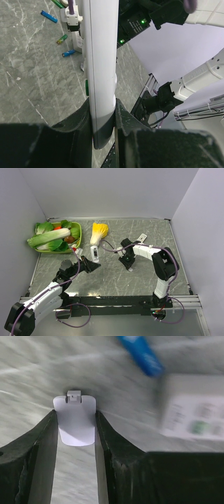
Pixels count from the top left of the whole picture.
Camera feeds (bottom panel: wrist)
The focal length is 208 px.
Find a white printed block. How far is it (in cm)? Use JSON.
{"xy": [206, 413], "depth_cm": 11.0}
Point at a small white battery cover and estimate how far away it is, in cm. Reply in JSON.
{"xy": [75, 426], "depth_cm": 14.9}
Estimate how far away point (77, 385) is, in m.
0.134
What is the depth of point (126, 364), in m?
0.119
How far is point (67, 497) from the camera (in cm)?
25.5
